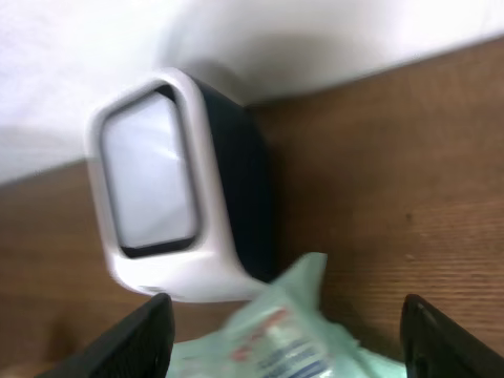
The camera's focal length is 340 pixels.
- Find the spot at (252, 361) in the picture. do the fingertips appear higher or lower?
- higher
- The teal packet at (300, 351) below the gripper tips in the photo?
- yep
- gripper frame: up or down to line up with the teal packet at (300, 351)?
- down
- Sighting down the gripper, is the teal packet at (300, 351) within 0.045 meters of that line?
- nope
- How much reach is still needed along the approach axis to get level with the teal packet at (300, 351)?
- about 3.7 centimeters
